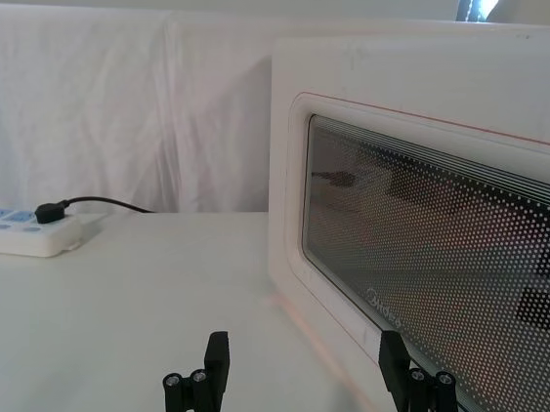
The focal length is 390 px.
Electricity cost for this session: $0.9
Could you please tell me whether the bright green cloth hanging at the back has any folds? The cloth is white, with some folds.
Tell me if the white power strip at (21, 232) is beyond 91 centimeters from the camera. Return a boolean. False
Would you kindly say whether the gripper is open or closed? It is open.
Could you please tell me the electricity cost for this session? $0.9
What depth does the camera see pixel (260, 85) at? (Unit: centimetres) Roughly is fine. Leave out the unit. 64
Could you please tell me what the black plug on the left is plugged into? A power strip.
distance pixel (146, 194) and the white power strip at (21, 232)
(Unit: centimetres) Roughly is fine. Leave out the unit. 23
